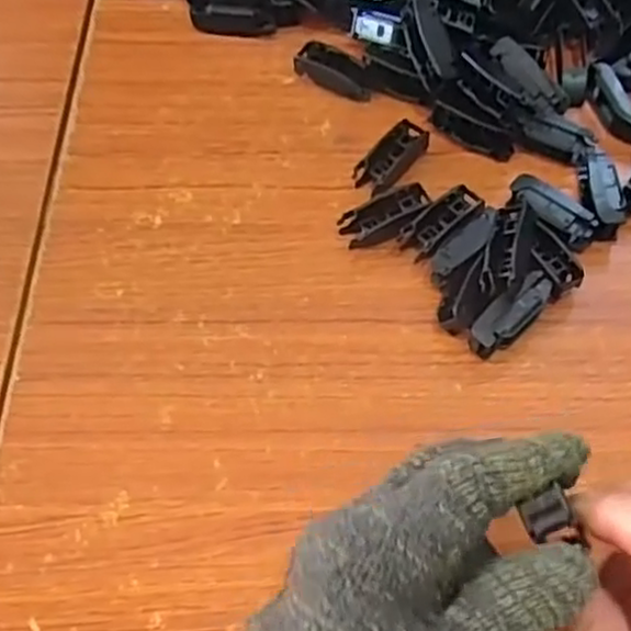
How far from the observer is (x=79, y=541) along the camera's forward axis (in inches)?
12.84

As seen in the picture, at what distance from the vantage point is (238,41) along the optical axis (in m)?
0.48

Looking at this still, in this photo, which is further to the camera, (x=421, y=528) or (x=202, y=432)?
(x=202, y=432)

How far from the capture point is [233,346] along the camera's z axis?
370 millimetres

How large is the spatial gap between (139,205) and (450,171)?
16.6 centimetres

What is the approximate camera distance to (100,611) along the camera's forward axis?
310 millimetres

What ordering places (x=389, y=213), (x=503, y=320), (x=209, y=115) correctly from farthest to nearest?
1. (x=209, y=115)
2. (x=389, y=213)
3. (x=503, y=320)

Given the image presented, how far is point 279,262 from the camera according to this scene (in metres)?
0.40

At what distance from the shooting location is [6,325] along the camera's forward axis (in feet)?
1.26

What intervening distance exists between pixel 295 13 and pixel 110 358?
242 millimetres

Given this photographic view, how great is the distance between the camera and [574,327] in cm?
36.5

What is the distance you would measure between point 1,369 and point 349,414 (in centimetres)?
16.3

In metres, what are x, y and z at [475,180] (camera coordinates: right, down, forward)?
(0.088, -0.073, 0.417)

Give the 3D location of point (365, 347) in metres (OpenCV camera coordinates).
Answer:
(0.025, 0.016, 0.366)

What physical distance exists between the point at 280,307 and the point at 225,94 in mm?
148

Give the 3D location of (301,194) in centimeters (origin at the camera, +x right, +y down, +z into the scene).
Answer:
(-0.6, -6.3, 41.8)

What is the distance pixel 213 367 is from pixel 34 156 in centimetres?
16.4

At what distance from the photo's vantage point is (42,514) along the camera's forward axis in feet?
1.09

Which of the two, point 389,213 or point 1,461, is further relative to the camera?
point 389,213

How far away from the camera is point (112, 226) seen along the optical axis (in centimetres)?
41.0

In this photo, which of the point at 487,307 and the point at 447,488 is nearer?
the point at 447,488

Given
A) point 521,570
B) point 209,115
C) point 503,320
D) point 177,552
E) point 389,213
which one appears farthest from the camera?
point 209,115

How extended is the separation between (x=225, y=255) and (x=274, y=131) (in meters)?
0.09
